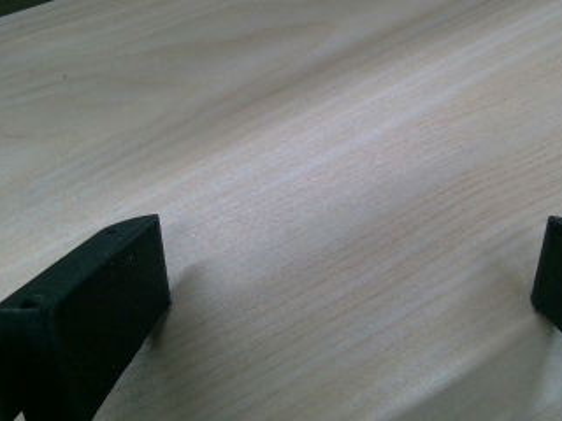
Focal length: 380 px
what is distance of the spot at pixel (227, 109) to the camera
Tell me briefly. Close to 6.5 in.
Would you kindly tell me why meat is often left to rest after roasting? Resting lets the juices settle back into the meat, so it stays moister when it is carved.
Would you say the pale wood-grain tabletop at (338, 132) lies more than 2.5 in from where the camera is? yes
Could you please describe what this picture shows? Two dark gripper fingers are seen at the left and right edges, over a pale surface with a wood-grain pattern and nothing between them.
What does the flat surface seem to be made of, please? It seems to be made of wood or a wood-effect laminate.
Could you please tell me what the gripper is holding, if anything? It isn't holding anything.
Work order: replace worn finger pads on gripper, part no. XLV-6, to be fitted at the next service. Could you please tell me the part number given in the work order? XLV-6
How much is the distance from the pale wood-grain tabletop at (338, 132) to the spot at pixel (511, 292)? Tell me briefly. Estimated: 3.4 in.
